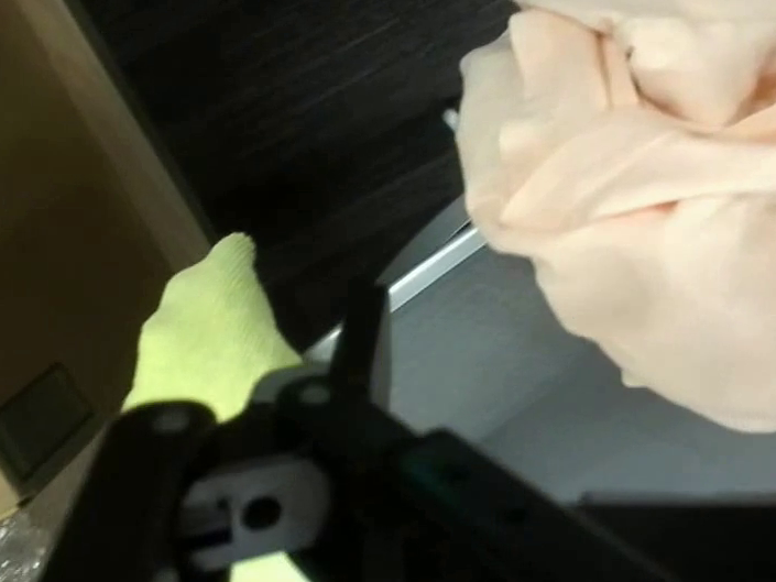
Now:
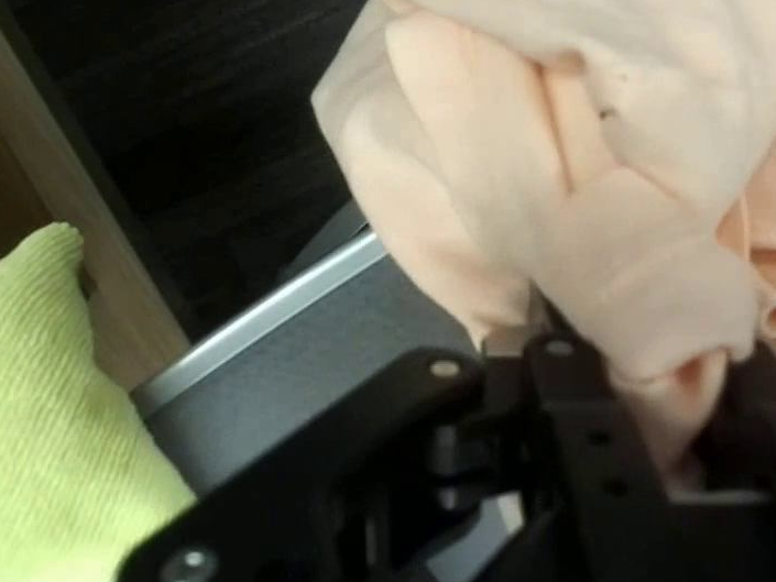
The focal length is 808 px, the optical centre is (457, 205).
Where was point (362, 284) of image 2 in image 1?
[472, 265]
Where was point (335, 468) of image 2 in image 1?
on the gripper
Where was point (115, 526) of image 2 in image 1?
hidden
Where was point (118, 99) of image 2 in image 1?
[190, 158]
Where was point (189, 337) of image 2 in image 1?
hidden
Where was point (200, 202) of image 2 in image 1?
[267, 251]
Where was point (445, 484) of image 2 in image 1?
on the gripper
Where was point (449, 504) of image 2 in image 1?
on the gripper
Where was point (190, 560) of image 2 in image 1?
on the gripper
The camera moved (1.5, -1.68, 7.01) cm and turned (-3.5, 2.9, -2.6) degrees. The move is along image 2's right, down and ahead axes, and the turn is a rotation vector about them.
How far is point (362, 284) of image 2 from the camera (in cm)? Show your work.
In image 1: (472, 265)
Lens distortion: small
Without the rotation = (472, 265) rotated by (3.5, -2.9, 2.6) degrees = (429, 215)
Shift in y = 215 - 284 = -69 px
Pixels from centre = 215 - 205 = 10 px
Depth = (focal length * move down - pixels from centre * move ahead) / shift = (808 * (-1.68) - 10 * 7.01) / (-69) = (-1357.44 - 70.1) / (-69) = -1427.54 / (-69) = 20.7 cm
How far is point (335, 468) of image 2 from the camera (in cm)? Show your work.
In image 1: it moves with the camera, so can't triangulate
Depth ~ 9.7 cm
